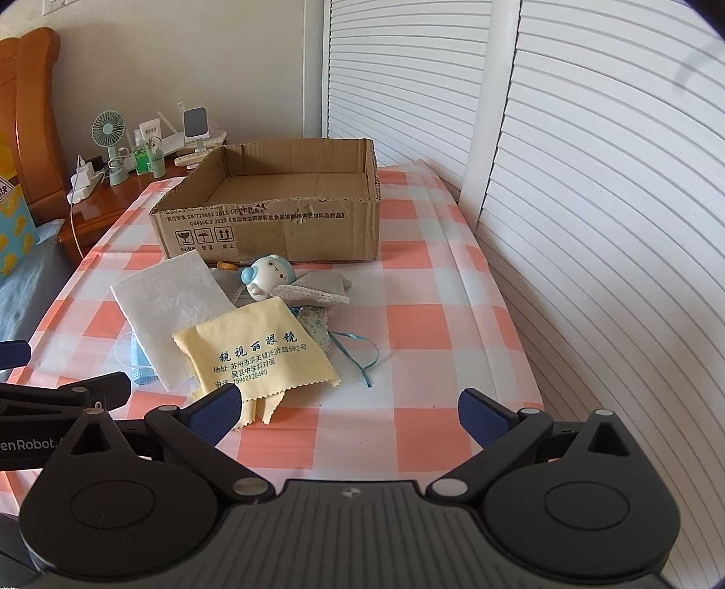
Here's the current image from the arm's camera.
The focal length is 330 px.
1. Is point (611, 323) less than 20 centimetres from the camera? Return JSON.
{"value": false}
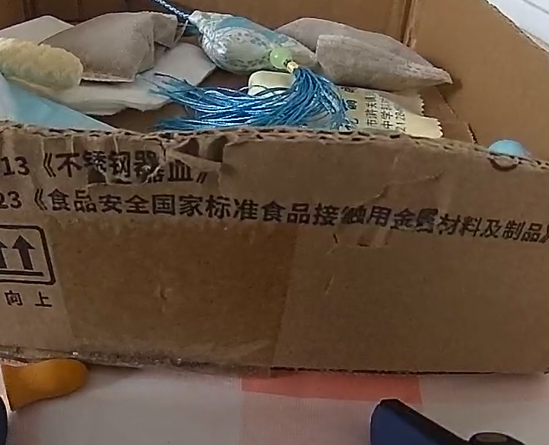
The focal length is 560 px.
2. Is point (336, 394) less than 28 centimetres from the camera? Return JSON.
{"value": true}
